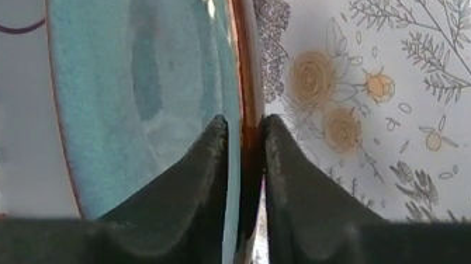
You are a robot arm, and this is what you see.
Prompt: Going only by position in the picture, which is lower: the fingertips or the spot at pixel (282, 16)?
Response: The fingertips

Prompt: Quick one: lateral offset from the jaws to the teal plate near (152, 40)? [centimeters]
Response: Left: 4.0 cm

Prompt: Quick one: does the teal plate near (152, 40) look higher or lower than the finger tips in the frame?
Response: Higher

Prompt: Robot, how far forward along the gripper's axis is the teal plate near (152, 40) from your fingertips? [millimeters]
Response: 73 mm

